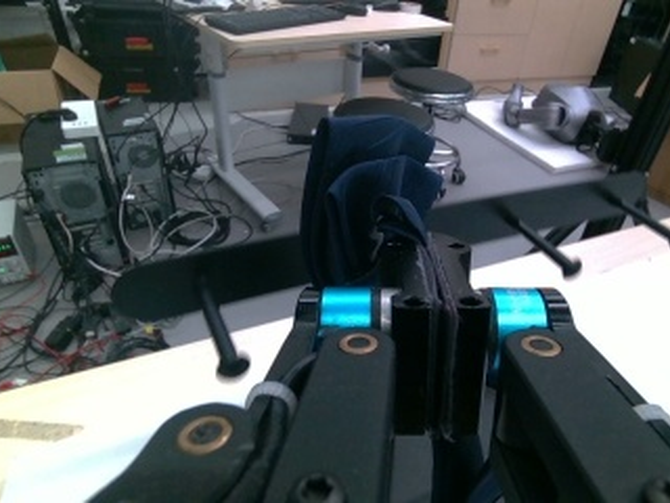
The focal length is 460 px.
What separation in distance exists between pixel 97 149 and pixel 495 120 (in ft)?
6.860

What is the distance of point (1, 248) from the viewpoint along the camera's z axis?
1.315m

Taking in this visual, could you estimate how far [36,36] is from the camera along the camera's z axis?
2.154 meters

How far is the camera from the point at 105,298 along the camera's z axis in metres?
1.329

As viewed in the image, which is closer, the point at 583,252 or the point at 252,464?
the point at 252,464

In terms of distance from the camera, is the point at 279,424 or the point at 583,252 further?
the point at 583,252

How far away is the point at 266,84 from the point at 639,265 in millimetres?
1829

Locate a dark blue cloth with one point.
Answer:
(369, 193)

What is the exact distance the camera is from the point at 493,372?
0.266ft

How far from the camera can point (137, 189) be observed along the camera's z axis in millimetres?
1500

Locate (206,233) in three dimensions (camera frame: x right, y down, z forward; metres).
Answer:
(-0.430, -0.060, 1.579)

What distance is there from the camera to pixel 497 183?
6.609 feet

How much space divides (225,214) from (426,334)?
1.658 meters

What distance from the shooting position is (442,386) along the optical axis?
0.082m

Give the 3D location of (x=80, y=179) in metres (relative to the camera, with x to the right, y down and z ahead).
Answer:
(-0.656, -0.188, 1.239)

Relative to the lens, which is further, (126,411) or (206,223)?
(206,223)

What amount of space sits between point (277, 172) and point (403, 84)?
2.151 ft

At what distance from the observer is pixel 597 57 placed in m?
3.248
